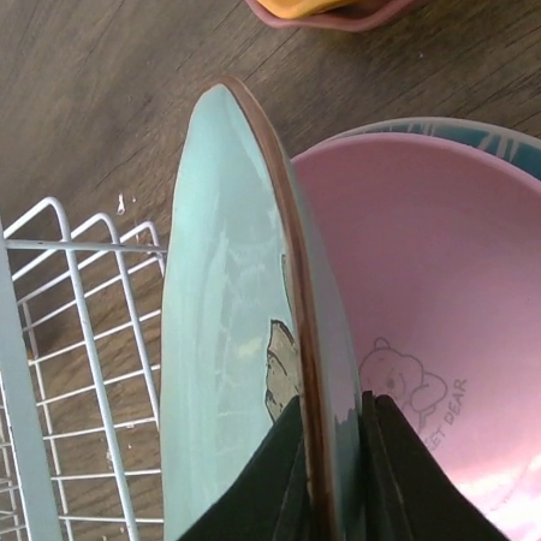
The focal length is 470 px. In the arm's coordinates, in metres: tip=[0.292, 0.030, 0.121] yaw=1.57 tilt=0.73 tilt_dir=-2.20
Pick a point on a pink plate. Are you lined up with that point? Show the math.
Pink plate: pixel (516, 338)
Spot straight below the gripper: (492, 340)
Gap right in the image ≈ 0.008 m
Gap up in the image ≈ 0.002 m
Image right, in the arm's axes = (cos(yaw), sin(yaw)) = (cos(1.57), sin(1.57)) = (0.001, 1.000)
Image up, in the arm's axes = (-sin(yaw), cos(yaw)) = (-1.000, 0.001)
Move = gap right × image right + gap up × image up = 0.008 × (0.001, 1.000) + 0.002 × (-1.000, 0.001) = (-0.002, 0.008) m
Goal = tip + move = (0.292, 0.030) + (-0.002, 0.008) = (0.290, 0.038) m
Distance to move = √((-0.002)² + 0.008²) = 0.008 m
Lined up (within 0.02 m)? 0.008 < 0.02, so yes
